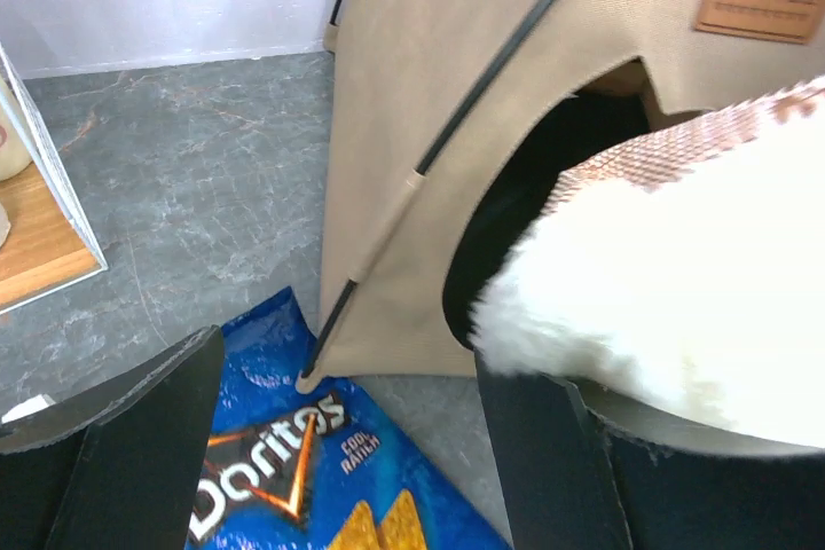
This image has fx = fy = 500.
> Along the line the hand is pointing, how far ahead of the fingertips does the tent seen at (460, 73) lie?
About 15.7 centimeters.
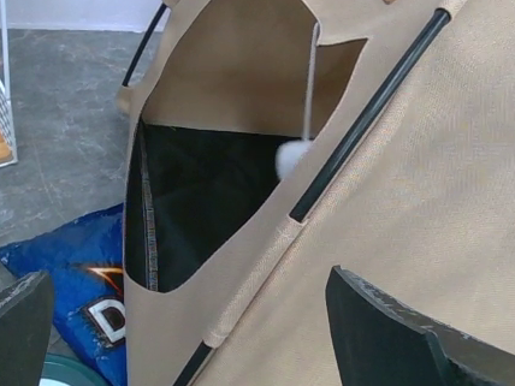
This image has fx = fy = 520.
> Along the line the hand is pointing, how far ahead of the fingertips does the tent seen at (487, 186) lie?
About 10.8 centimeters.
